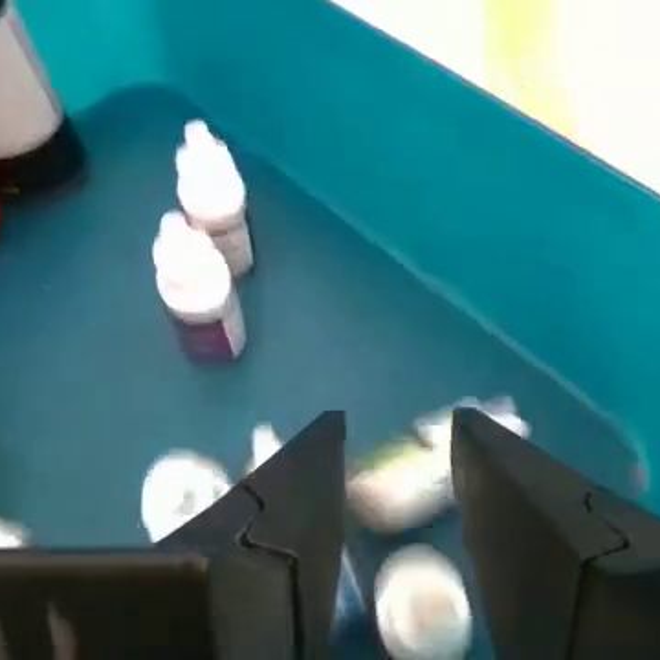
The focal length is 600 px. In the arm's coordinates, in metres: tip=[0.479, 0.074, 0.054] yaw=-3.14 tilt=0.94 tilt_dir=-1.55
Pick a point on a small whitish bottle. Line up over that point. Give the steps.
Small whitish bottle: pixel (404, 481)
Spot straight below the gripper: (397, 497)
Error right in the picture ≈ 0.002 m
Error up in the picture ≈ 0.003 m
Picture right, in the arm's axes = (cos(yaw), sin(yaw)) = (cos(-3.14), sin(-3.14)) = (-1.000, -0.002)
Picture up, in the arm's axes = (-sin(yaw), cos(yaw)) = (0.002, -1.000)
Move = error right × picture right + error up × picture up = 0.002 × (-1.000, -0.002) + 0.003 × (0.002, -1.000) = (-0.002, -0.003) m
Target = tip + move = (0.479, 0.074) + (-0.002, -0.003) = (0.477, 0.071) m
Distance to move = √((-0.002)² + (-0.003)²) = 0.004 m
Already lined up (within 0.02 m)? 0.004 < 0.02, so yes
